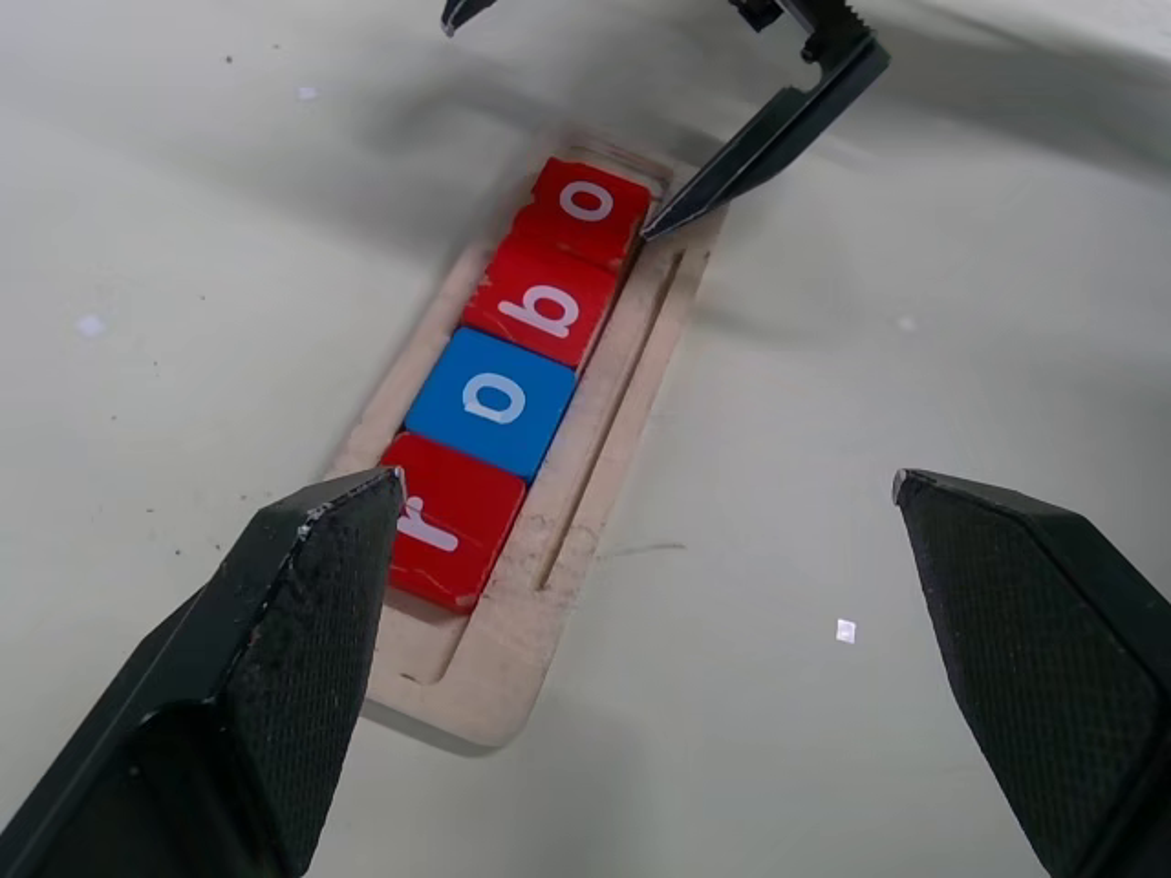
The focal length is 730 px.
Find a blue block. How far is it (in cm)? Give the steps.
Location: (494, 401)
Endpoints: (431, 374), (557, 428)
Apparent size = √((557 − 431)² + (428 − 374)²) = 137 px
Real size ≈ 3.1 cm
Depth = focal length × real size ÷ apparent size = 730 × 3.1 ÷ 137 = 16.5 cm
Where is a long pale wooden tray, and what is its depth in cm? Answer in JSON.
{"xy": [465, 675], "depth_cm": 14.3}
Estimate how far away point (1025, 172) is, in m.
0.237
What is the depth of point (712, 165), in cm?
18.3
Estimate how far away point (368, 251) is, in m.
0.183
